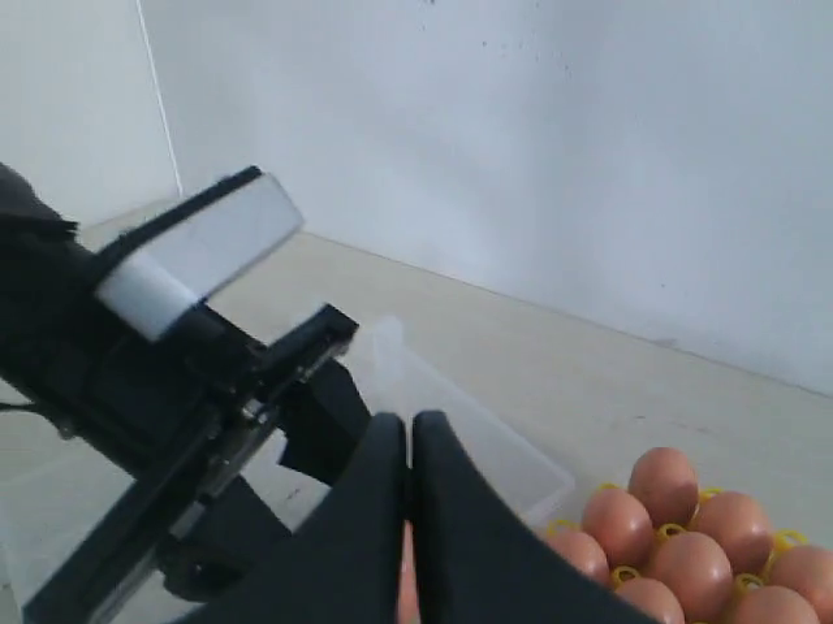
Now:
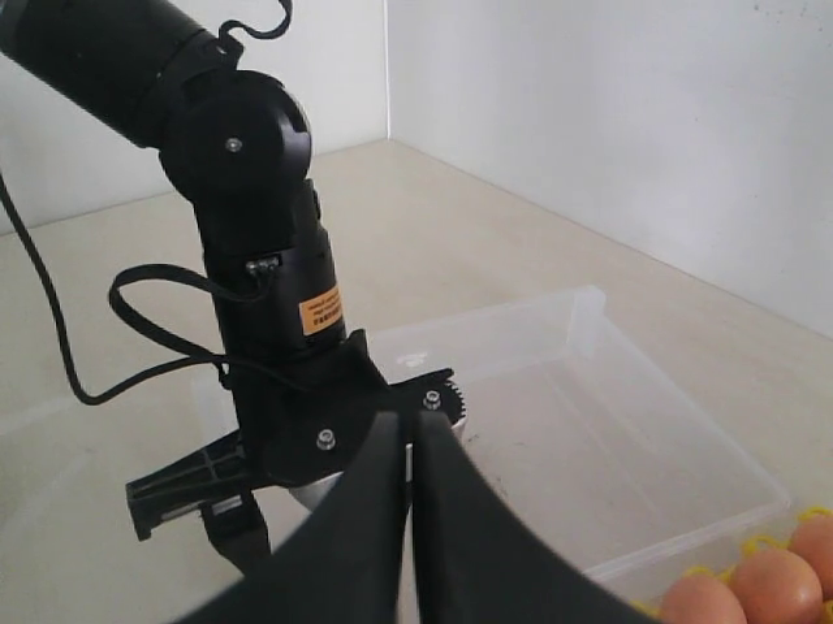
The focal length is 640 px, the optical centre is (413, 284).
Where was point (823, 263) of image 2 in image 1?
[580, 262]
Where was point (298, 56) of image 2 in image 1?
[62, 122]
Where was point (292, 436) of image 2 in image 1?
moved
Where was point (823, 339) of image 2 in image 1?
[594, 328]
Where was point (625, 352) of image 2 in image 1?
[429, 373]
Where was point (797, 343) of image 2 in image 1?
[574, 335]
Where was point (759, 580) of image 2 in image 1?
hidden
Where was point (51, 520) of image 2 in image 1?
out of view
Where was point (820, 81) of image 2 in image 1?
[547, 106]
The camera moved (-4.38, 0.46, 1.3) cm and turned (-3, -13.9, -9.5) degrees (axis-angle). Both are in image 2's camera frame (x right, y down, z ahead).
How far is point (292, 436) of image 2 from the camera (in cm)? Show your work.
Same point in image 1: it moved, so can't triangulate
Depth by eye ≈ 28.6 cm
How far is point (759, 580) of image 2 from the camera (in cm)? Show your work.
Same point in image 1: hidden, so can't triangulate
Depth by eye ≈ 34.8 cm
